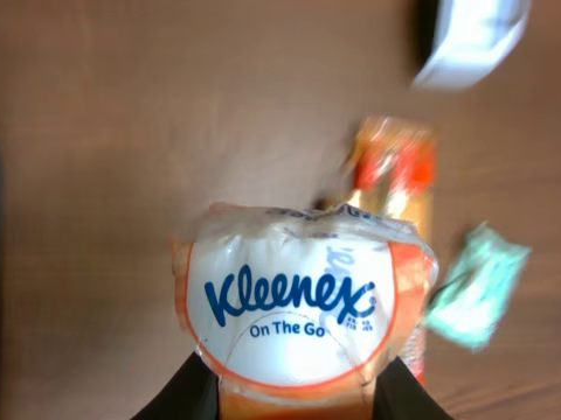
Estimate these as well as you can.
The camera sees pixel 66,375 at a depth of 13.9 in.
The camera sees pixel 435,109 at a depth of 17.8 in.
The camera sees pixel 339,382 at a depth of 2.6 in.
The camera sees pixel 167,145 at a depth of 15.0 in.
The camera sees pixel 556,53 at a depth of 19.5 in.
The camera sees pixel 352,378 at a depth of 2.6 in.
